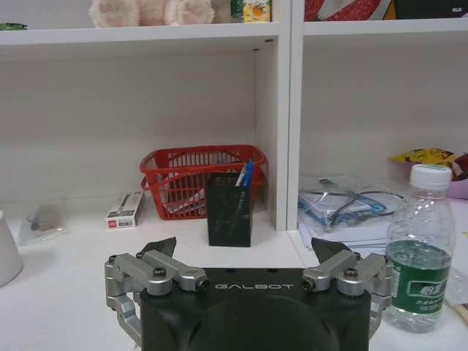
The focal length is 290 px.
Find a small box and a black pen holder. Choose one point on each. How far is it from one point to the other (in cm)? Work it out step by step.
Small box: at (124, 213), depth ≈ 56.9 cm
Black pen holder: at (229, 206), depth ≈ 45.7 cm
Gap in the image plane ≈ 21.1 cm
Depth gap = 56.9 - 45.7 = 11.2 cm
Total distance = sqrt(gap in the image plane^2 + depth gap^2) = sqrt(21.1^2 + 11.2^2) = 23.9 cm
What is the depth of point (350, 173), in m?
0.760
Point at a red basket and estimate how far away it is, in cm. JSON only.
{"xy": [178, 173], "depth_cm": 53.4}
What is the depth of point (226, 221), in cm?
46.7
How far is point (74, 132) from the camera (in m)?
0.672
